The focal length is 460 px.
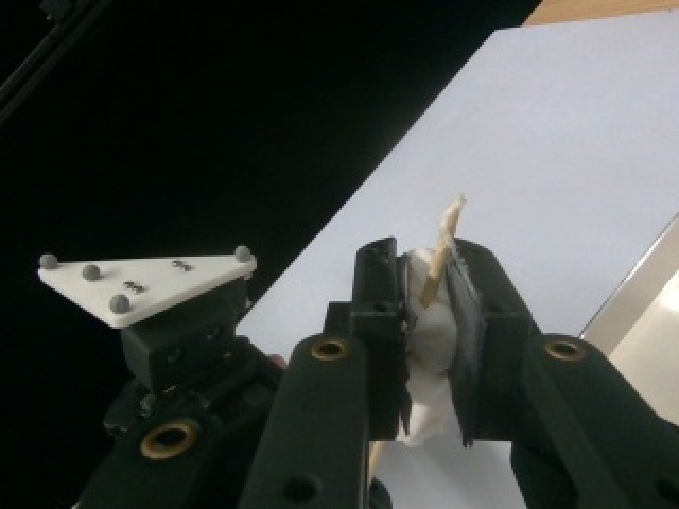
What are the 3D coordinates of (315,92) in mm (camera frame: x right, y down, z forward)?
(-47, -330, 942)

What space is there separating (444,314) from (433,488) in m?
0.186

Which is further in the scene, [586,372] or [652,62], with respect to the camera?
[652,62]

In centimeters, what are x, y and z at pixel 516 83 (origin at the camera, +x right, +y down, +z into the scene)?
(16.2, -15.6, 40.7)

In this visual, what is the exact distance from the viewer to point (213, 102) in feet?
2.995

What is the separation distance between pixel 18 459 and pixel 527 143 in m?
1.212

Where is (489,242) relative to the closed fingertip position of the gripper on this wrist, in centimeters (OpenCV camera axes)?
(8.7, -1.5, 20.4)

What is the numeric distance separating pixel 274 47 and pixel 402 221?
25.31 inches

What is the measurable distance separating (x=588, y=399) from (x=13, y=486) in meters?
1.342

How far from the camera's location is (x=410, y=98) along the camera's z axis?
0.990 metres

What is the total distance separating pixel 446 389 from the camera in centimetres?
9.4

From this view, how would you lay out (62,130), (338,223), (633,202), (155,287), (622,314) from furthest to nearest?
(62,130), (338,223), (633,202), (622,314), (155,287)

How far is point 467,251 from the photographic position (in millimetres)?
102

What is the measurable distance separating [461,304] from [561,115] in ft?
1.029

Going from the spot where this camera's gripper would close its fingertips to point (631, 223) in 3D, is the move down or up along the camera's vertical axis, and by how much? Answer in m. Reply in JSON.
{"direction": "up", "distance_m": 0.024}

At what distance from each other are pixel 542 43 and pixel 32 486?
51.45 inches

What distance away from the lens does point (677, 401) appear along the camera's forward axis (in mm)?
182

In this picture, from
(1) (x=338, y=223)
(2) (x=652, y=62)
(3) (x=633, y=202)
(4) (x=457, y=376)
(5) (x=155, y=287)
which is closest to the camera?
(4) (x=457, y=376)

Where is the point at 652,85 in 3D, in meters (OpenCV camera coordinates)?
(0.211, -0.114, 0.293)

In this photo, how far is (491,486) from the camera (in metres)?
0.218

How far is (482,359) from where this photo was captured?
78 mm

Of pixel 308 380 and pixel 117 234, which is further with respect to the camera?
pixel 117 234

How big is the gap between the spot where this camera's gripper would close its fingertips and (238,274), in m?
0.101

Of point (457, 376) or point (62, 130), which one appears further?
point (62, 130)

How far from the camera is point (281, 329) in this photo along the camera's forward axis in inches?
17.46

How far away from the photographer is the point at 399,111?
3.257 feet

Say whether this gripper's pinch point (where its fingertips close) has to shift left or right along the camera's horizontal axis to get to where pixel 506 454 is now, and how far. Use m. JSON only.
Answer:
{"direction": "right", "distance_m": 0.065}
